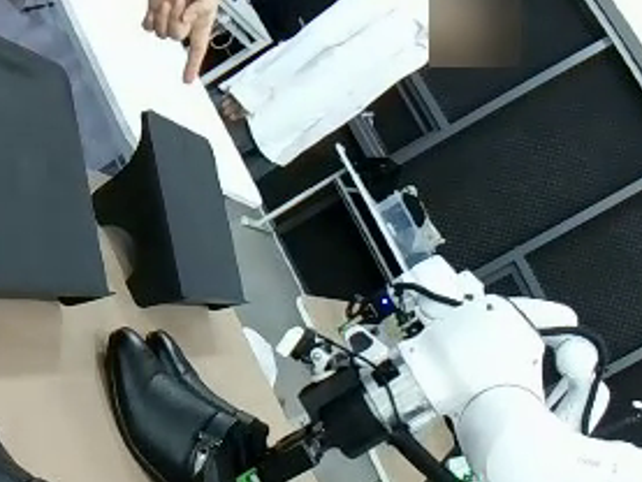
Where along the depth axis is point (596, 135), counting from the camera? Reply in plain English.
The z-distance from the camera to point (596, 135) is 460.9 centimeters.
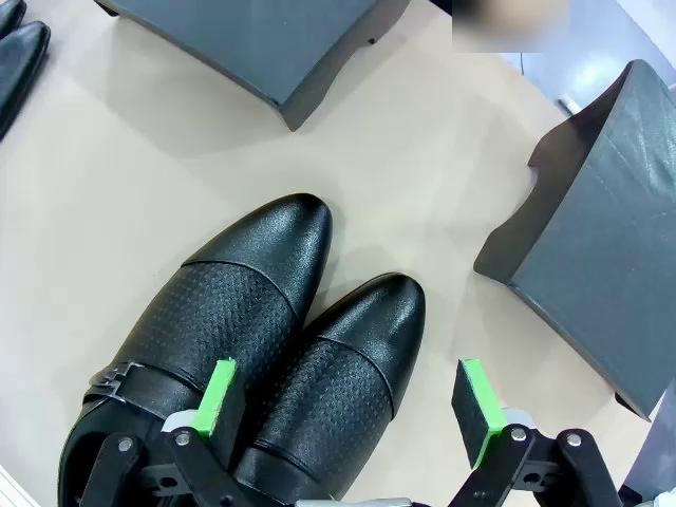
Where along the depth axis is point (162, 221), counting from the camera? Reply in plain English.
The z-distance from the camera to point (162, 221) is 25.0 centimeters.
